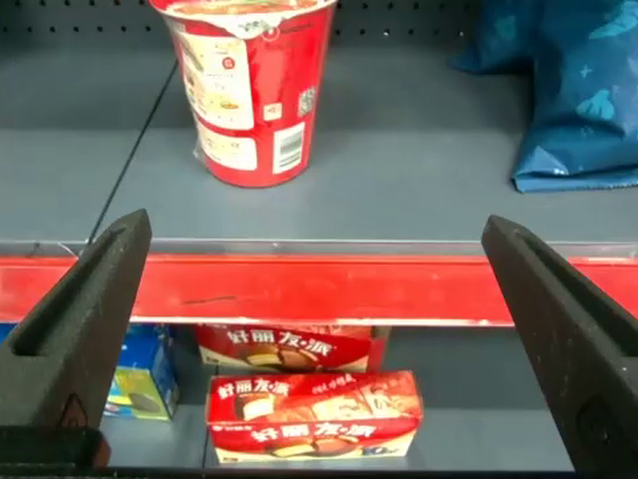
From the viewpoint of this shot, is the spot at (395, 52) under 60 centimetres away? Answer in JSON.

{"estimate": true}

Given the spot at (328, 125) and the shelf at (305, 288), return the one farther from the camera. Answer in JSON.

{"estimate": "spot at (328, 125)"}

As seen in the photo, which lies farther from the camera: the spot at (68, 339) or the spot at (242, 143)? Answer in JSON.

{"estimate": "spot at (242, 143)"}

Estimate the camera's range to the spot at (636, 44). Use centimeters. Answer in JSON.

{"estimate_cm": 26.0}

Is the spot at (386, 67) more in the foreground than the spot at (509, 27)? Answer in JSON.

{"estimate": false}

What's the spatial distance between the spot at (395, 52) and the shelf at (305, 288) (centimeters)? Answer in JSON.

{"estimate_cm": 30.8}

